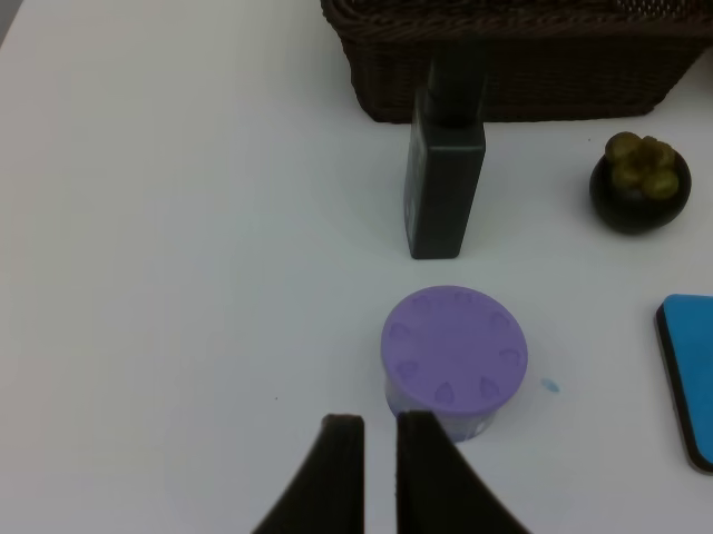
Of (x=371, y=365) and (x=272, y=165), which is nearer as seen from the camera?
(x=371, y=365)

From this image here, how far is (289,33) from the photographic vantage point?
592 millimetres

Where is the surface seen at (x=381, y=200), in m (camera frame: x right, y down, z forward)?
(0.013, -0.050, 0.481)

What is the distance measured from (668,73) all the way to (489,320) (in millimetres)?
257

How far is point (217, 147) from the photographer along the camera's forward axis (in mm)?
507

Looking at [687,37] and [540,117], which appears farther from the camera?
[540,117]

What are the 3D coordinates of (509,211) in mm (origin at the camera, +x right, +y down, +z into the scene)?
(104, -42, 478)

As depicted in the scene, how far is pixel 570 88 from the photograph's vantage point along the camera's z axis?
0.494 meters

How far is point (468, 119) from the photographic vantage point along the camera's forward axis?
0.373 metres

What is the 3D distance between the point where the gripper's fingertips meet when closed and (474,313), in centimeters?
24.7

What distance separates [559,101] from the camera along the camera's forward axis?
50.8 cm

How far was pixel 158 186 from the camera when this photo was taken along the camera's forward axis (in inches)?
18.98

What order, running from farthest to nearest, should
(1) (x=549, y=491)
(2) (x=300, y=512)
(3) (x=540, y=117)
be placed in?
1. (3) (x=540, y=117)
2. (1) (x=549, y=491)
3. (2) (x=300, y=512)

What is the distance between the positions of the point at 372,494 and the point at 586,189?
10.70 inches

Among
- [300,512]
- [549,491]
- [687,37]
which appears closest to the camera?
[300,512]

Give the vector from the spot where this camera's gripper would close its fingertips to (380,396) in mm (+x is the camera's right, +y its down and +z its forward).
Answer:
(7, 42, 267)

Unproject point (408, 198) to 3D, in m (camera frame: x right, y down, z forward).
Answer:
(0.030, -0.049, 0.449)

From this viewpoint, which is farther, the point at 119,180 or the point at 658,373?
the point at 119,180

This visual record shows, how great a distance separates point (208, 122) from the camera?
0.522 meters

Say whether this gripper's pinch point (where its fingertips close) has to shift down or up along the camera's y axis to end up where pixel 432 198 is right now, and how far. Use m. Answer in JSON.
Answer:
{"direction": "up", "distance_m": 0.073}

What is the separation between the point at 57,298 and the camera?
0.423 meters

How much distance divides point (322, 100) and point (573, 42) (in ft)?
0.639

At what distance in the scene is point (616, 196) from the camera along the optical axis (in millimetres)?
441

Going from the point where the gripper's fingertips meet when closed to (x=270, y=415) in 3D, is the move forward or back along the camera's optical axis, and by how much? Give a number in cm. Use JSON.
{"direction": "forward", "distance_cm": 25.8}

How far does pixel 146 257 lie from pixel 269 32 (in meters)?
0.255

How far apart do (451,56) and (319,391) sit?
19.9 cm

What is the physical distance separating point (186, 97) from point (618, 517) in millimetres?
424
